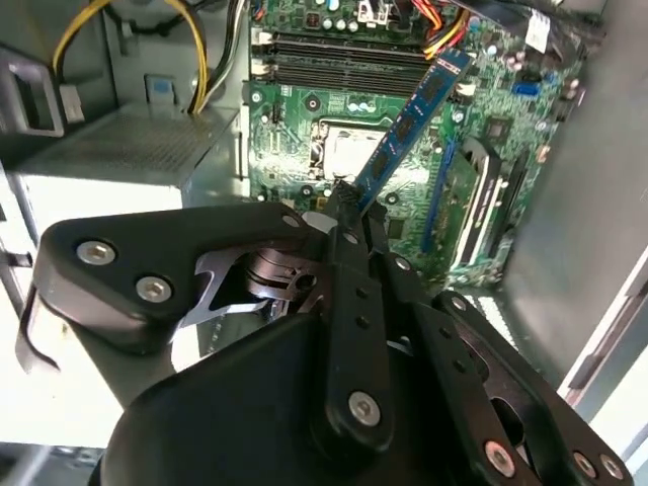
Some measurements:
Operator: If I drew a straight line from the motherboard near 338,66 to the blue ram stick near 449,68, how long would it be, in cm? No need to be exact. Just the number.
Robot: 17
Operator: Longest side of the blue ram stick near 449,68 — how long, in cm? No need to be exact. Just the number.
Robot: 6
